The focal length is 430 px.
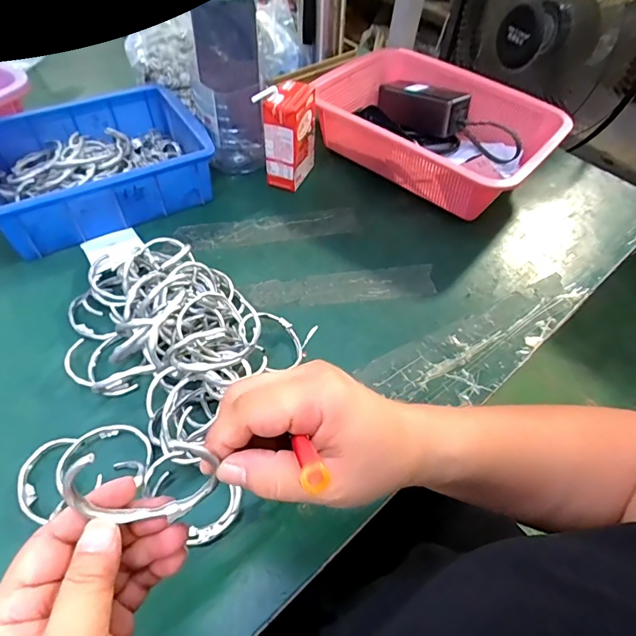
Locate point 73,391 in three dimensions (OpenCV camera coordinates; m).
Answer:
(-0.214, 0.065, 0.376)

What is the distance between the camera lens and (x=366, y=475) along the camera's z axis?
0.201 meters

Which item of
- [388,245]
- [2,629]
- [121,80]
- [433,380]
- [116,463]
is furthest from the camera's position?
[121,80]

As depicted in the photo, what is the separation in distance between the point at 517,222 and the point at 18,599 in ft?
1.860

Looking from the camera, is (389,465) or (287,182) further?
(287,182)

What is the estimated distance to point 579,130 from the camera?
28.11 inches

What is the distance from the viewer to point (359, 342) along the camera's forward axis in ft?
1.382

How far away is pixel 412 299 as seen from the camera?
0.459 m

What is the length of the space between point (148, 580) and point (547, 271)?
479 mm

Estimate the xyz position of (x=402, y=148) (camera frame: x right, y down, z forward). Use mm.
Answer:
(99, -199, 504)

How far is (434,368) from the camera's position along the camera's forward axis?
1.334 ft

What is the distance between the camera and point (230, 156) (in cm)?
57.1

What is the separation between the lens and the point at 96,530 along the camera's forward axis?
198mm

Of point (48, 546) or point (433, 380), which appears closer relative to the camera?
point (48, 546)

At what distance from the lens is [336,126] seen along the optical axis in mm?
551

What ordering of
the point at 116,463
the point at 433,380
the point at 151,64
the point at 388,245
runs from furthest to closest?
the point at 151,64
the point at 388,245
the point at 433,380
the point at 116,463

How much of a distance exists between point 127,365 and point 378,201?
0.348m

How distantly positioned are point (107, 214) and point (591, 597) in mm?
506

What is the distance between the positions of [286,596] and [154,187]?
41.5 cm

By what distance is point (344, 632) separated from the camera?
25.7 centimetres

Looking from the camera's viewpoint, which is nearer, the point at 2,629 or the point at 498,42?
the point at 2,629

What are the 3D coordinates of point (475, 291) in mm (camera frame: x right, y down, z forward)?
(172, -29, 467)

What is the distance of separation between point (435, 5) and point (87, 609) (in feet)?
6.246
